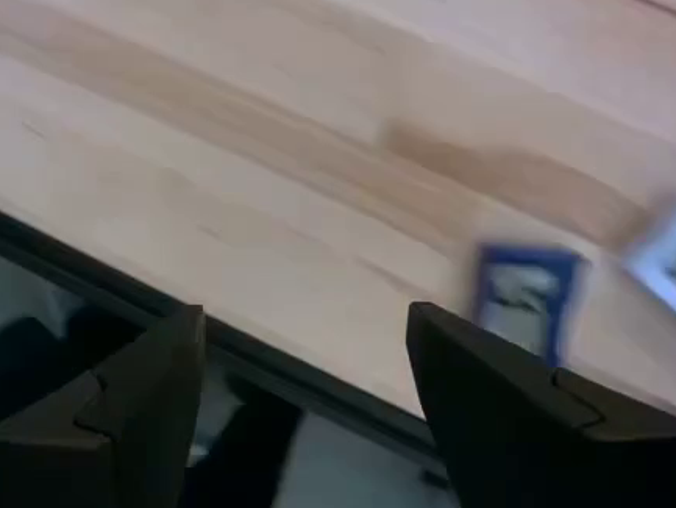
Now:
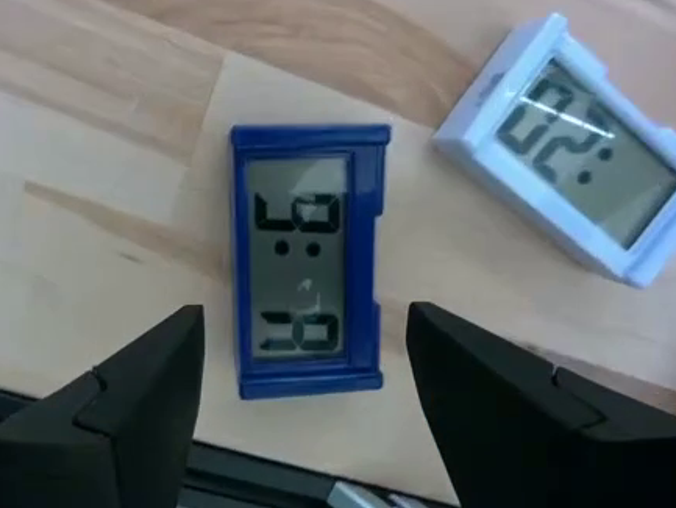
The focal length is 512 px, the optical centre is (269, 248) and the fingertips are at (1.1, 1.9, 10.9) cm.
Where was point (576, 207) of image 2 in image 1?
out of view
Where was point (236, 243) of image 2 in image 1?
[474, 308]
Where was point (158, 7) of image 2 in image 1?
[449, 169]
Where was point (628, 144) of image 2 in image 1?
out of view
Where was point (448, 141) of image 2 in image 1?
[627, 267]
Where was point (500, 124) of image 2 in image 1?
[667, 263]
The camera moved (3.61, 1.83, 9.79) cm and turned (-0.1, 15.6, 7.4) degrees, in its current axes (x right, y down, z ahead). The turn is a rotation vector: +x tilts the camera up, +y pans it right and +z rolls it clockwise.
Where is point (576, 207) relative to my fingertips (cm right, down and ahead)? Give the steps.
Same point in image 1: out of view, so can't triangulate
Depth ≈ 12.2 cm
Right of the camera = (x - centre x) · depth / focal length = (576 - 269) · 12.2 / 512 = 7.3 cm
Down from the camera = (y - centre y) · depth / focal length = (207 - 248) · 12.2 / 512 = -1.0 cm
From the fingertips = (right, down, depth) - fingertips = (7.3, -1.0, 12.2) - (1.1, 1.9, 10.9) = (6.2, -2.9, 1.3) cm
Would closing now pinch that exact spot? no
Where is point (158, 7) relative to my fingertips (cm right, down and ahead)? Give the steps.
Same point in image 1: (449, 169)
Lens distortion: small
With the camera's turn undone = (449, 169) rotated by (0.1, -15.6, -7.4) degrees = (292, 160)
Disparity in y = 160 - 7 = 153 px
Pixels from centre = 160 - 248 = -88 px
Depth = (focal length · move down - pixels from centre · move ahead) / disparity = (512 · 1.83 - (-88) · 9.79) / 153 = (936.96 - (-861.52)) / 153 = 1798.48 / 153 = 11.8 cm
Right of the camera = (x - centre x) · depth / focal length = (158 - 269) · 11.8 / 512 = -2.6 cm
Down from the camera = (y - centre y) · depth / focal length = (7 - 248) · 11.8 / 512 = -5.6 cm
From the fingertips = (right, down, depth) - fingertips = (-2.6, -5.6, 11.8) - (1.1, 1.9, 10.9) = (-3.7, -7.5, 0.9) cm
Would closing now pinch that exact spot? no
